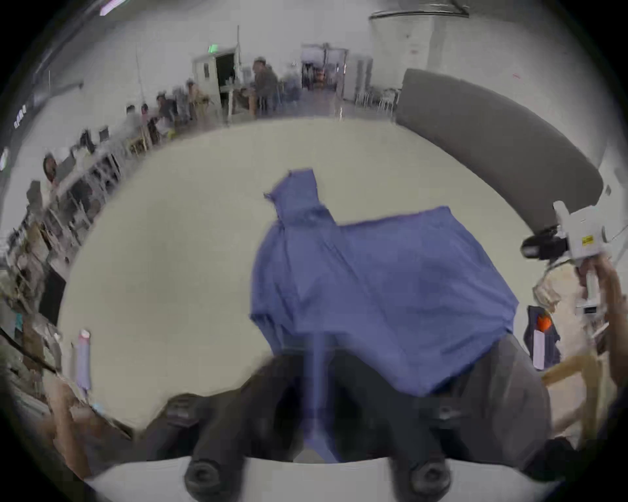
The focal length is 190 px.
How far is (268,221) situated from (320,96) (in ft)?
25.05

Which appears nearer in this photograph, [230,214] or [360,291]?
[360,291]

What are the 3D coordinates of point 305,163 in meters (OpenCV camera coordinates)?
(-0.029, -0.308, 0.607)

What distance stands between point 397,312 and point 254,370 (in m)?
0.25

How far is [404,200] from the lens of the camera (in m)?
0.50

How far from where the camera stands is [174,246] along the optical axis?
372 mm

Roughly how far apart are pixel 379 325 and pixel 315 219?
25.0cm

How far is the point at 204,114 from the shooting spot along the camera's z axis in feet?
12.56

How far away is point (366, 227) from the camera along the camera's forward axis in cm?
41.1

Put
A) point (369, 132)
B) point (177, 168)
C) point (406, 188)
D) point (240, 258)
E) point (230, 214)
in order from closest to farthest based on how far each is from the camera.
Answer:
1. point (240, 258)
2. point (230, 214)
3. point (406, 188)
4. point (177, 168)
5. point (369, 132)

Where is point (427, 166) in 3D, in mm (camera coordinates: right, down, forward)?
(507, -384, 681)

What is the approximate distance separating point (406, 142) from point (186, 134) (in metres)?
4.36

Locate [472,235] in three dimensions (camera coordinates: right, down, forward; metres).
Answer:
(0.461, -0.047, 0.414)

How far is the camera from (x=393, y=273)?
34.0cm

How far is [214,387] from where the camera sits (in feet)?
0.69

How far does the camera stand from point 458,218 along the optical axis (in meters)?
0.46

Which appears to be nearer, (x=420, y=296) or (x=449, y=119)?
(x=420, y=296)

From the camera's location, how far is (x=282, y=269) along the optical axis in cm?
33.3

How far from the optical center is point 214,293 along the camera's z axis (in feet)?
1.01

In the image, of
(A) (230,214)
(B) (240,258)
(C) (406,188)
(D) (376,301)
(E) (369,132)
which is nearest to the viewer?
(D) (376,301)

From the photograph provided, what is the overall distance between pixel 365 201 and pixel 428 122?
1.06 metres

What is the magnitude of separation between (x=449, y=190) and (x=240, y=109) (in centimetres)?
496.5

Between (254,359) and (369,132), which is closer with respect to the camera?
(254,359)
